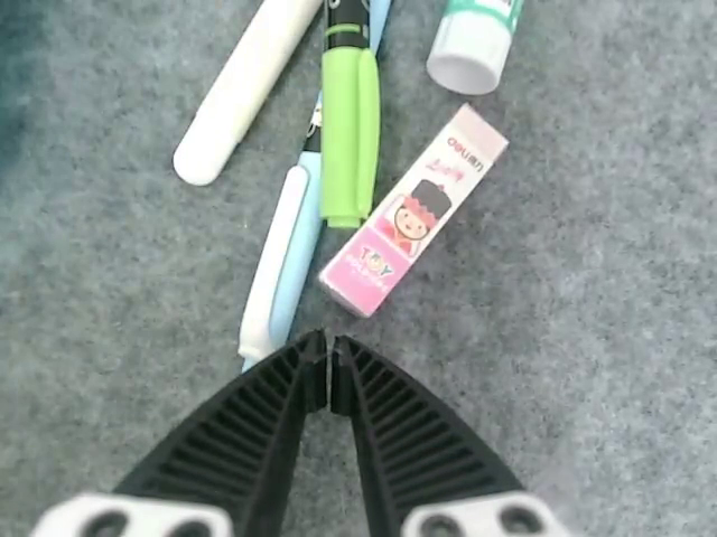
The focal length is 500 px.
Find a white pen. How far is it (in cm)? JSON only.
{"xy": [241, 94], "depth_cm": 12.4}
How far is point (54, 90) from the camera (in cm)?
12.2
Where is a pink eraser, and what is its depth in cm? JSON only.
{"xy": [415, 214], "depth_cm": 12.4}
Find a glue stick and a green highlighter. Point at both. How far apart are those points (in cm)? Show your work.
Glue stick: pixel (476, 46), depth ≈ 12.6 cm
Green highlighter: pixel (350, 124), depth ≈ 11.5 cm
Difference in the image plane ≈ 3.8 cm
Depth difference = 12.6 − 11.5 = 1.1 cm
Total distance = √(difference in the image plane² + depth difference²) = √(3.8² + 1.1²) = 4.0 cm
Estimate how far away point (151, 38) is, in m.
0.127
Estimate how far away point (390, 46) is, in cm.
14.0
